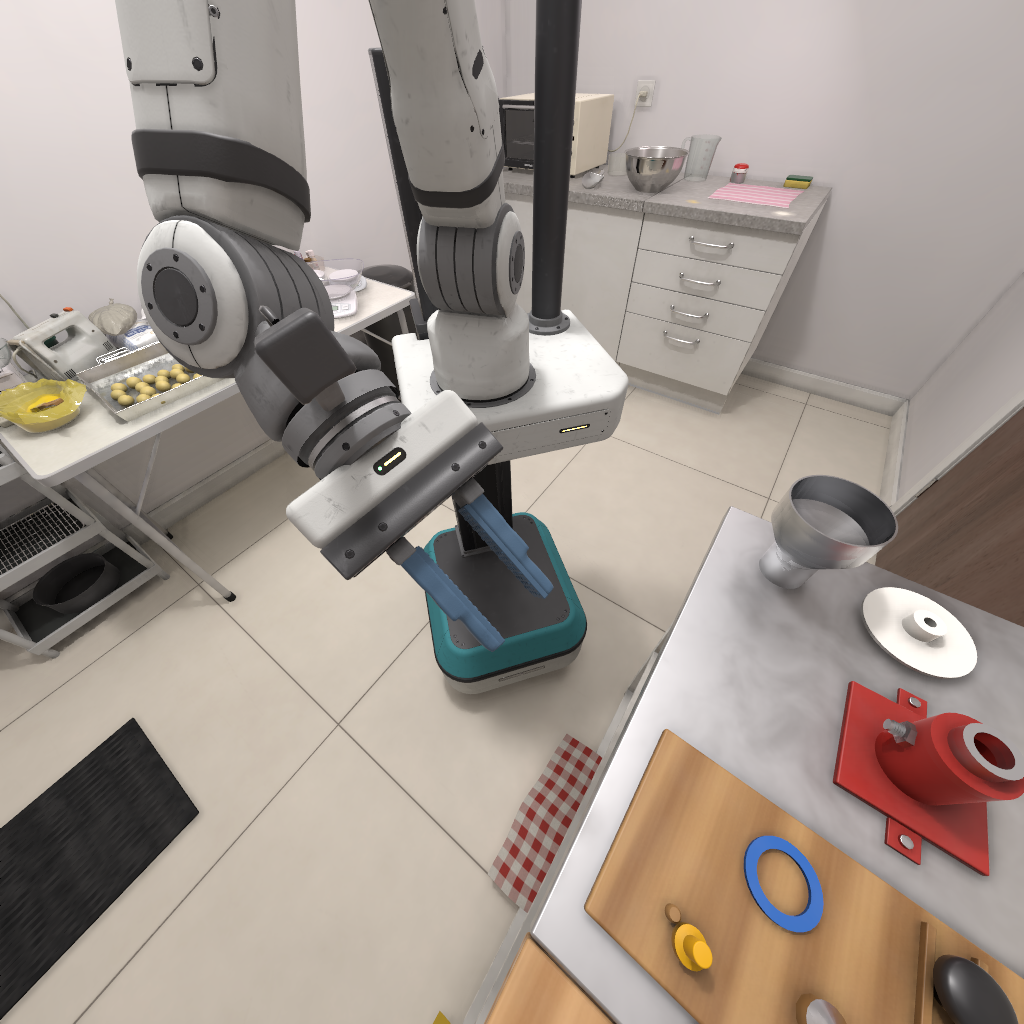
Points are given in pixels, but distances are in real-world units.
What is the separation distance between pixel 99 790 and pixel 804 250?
3.305 metres

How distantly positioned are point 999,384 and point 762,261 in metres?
0.874

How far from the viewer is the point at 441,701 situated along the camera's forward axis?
120.7cm

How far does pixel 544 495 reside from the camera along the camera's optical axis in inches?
68.69

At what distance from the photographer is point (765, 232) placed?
1.468m

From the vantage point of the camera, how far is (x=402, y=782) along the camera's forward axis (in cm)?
107.7

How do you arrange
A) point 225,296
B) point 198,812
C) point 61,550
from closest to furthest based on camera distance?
point 225,296 < point 198,812 < point 61,550

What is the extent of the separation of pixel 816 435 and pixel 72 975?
307.7 centimetres

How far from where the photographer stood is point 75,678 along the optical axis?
4.197 ft

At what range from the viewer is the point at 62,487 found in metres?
1.334

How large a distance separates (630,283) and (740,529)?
1739mm

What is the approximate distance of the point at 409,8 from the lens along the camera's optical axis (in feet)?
0.920

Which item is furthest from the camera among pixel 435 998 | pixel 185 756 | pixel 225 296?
pixel 185 756

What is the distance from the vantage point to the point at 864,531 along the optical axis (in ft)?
1.440

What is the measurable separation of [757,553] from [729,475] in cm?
145.4

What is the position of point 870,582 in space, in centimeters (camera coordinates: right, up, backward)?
(45.4, -8.9, -49.4)

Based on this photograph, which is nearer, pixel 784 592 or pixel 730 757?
pixel 730 757

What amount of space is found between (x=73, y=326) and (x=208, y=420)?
54.2 centimetres

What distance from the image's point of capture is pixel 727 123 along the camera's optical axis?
1723 millimetres

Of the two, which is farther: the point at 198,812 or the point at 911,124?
the point at 911,124

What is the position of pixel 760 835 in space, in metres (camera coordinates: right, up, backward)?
(0.211, -0.275, -0.331)

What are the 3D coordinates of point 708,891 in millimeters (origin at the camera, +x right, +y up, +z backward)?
(156, -302, -311)

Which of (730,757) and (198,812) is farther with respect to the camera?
(198,812)
